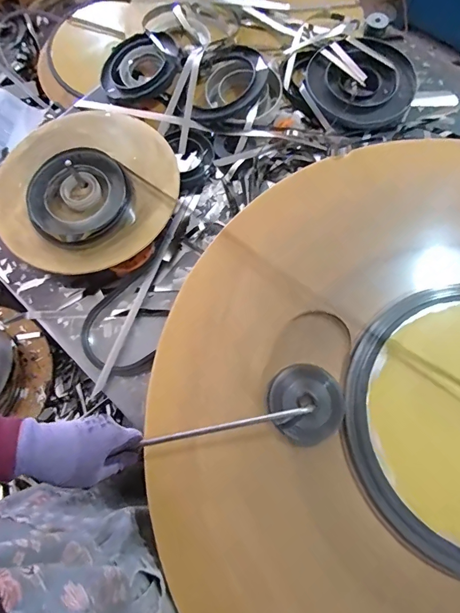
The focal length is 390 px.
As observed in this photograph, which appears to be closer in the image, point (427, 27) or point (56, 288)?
point (56, 288)

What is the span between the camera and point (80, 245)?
1.861 ft

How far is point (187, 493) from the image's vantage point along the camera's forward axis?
512 mm

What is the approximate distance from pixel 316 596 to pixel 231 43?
89.3 centimetres

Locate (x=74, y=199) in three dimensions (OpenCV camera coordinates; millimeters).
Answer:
(-238, -165, 595)

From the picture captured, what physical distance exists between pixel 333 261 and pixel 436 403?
0.732 ft

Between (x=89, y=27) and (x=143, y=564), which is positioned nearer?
(x=143, y=564)

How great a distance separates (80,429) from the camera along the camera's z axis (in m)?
0.402

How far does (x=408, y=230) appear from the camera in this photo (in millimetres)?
567

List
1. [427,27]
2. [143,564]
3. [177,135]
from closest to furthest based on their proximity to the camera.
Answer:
[143,564]
[177,135]
[427,27]

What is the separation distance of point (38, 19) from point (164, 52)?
0.632m

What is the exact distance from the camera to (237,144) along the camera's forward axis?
0.661 metres

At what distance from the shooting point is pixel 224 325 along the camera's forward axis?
0.518m

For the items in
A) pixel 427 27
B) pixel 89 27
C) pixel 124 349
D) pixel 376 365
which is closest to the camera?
pixel 376 365

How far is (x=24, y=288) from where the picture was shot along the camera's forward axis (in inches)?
24.25

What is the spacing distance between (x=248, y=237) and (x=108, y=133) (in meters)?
0.321

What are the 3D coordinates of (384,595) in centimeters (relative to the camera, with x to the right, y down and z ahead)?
(19.1, 35.8, 48.4)

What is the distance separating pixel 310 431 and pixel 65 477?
274 mm

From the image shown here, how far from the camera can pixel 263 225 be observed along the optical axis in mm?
545

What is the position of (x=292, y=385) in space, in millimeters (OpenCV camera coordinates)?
(79, 100, 489)

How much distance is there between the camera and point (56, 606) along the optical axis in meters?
0.208

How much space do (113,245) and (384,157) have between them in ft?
1.430

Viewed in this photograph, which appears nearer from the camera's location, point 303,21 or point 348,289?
point 348,289
